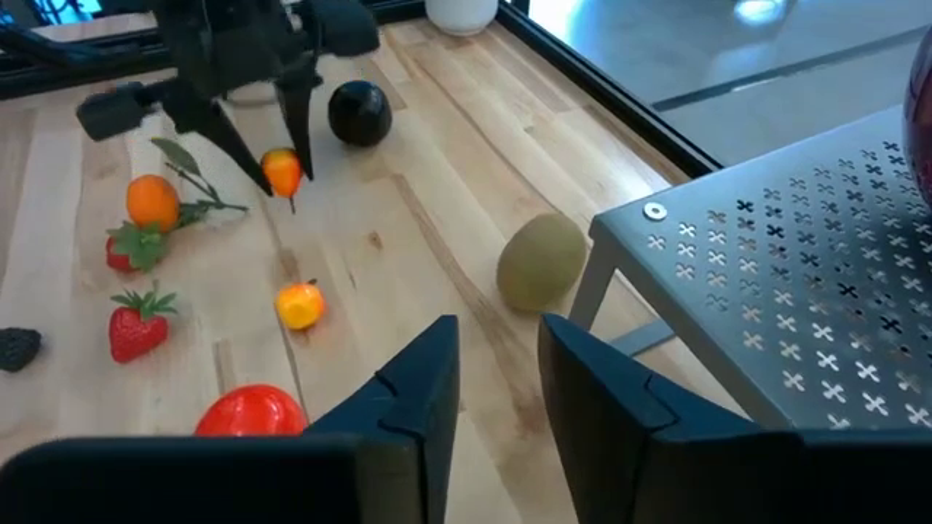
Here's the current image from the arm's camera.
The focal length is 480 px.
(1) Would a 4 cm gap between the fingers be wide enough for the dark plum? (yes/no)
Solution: No
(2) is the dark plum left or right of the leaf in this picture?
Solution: Right
